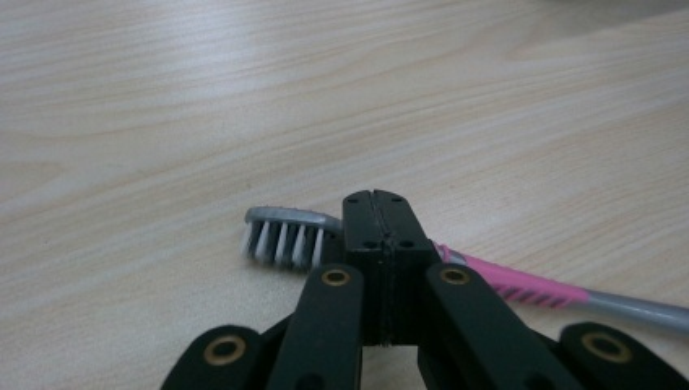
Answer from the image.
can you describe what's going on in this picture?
a black gripper with its jaws closed reaches in from the bottom of the view. behind it, a pink and grey toothbrush with dark and white bristles lies on a pale surface with a wood-grain pattern. the rest of the surface is mostly empty.
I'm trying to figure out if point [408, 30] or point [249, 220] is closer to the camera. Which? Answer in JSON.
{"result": "point [249, 220]"}
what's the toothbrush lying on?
it's lying on a light surface with a wood-grain look.
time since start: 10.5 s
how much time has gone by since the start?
10.5 seconds have gone by since the start.
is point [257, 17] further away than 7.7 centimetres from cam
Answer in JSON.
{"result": true}
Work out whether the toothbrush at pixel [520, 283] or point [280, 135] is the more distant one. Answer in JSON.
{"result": "point [280, 135]"}
